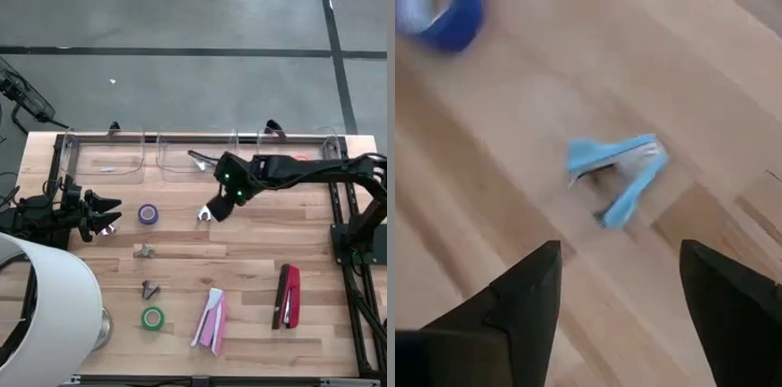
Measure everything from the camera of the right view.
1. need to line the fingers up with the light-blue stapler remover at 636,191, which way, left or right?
I'd say right.
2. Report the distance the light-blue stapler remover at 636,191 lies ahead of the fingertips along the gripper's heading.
3 in.
